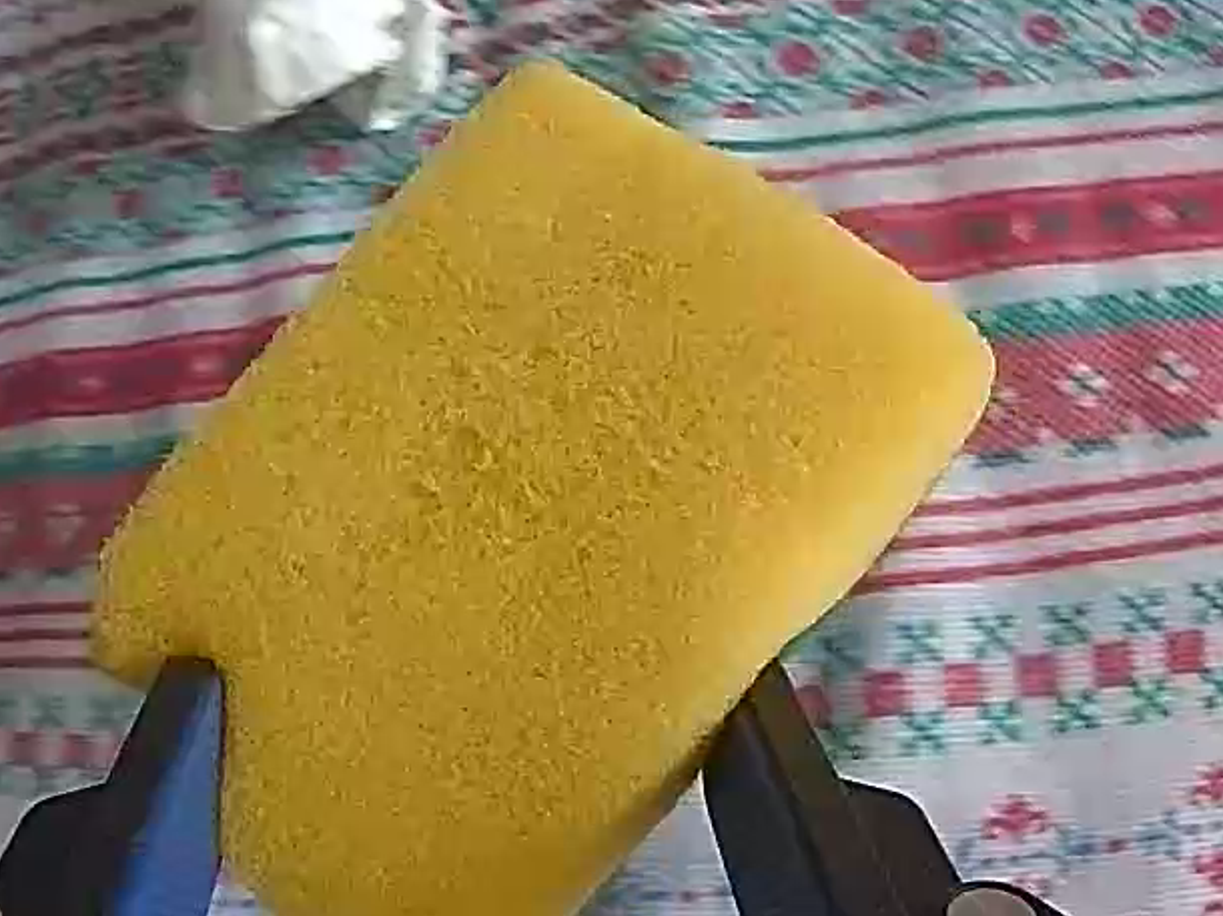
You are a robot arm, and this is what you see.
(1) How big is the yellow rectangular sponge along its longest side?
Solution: 82 millimeters
